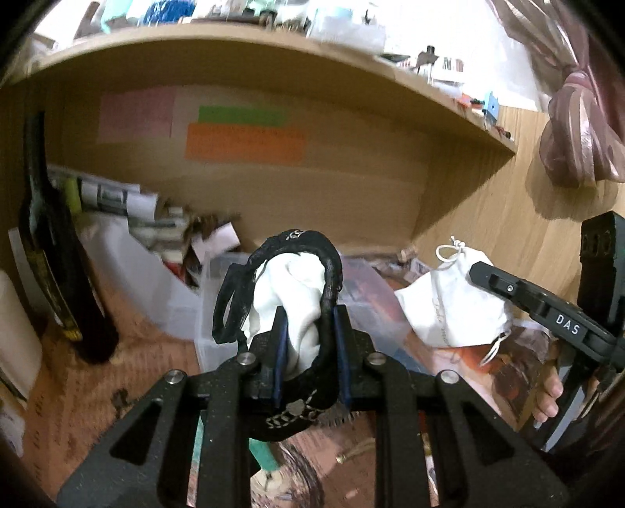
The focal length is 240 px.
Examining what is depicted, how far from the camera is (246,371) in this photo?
0.072m

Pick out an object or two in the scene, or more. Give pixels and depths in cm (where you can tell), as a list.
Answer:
- black patterned band (330, 281)
- clear plastic bin (372, 294)
- dark bottle (55, 254)
- wooden shelf (274, 47)
- pouch (449, 305): 17.8 cm

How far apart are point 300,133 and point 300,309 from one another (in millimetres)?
364

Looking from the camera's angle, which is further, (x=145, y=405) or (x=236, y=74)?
(x=236, y=74)

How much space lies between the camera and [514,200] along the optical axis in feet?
1.033

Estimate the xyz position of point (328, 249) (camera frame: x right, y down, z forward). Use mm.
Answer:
(8, -2, 126)

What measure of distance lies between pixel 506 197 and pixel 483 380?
12.66 inches

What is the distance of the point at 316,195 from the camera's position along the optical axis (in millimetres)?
451

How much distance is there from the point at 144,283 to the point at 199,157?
0.718 feet

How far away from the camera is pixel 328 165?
1.406 ft

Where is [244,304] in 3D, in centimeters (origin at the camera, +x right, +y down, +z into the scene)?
(-4.1, 3.1, 14.0)

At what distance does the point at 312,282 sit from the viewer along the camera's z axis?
119mm

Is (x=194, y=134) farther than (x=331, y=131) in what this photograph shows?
No

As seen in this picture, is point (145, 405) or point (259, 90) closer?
point (145, 405)

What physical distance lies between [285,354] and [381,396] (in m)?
0.042

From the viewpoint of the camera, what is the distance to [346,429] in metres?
0.194

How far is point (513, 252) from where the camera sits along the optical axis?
32.5cm

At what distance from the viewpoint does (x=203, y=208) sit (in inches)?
15.16
